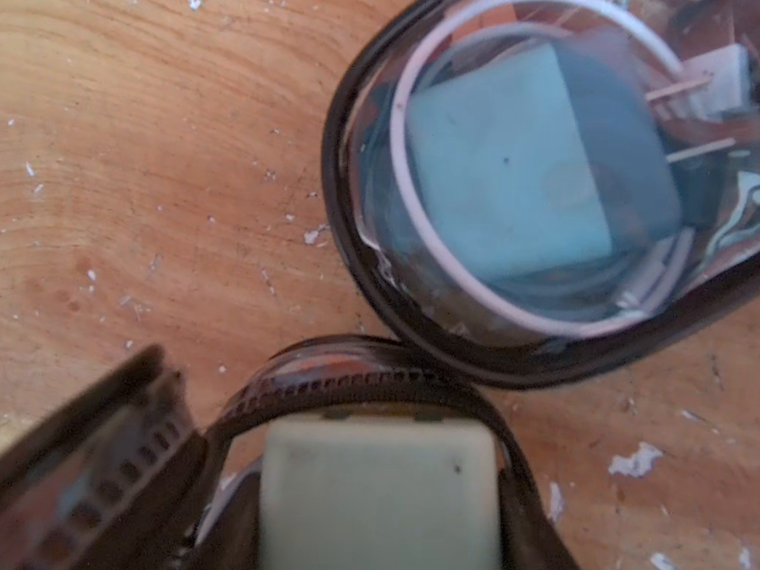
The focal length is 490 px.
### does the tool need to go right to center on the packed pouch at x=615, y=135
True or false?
True

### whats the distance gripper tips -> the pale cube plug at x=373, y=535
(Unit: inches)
0.8 inches

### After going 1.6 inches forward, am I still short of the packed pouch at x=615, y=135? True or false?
False

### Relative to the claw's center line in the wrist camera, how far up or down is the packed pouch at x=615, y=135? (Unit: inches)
2.4 inches up

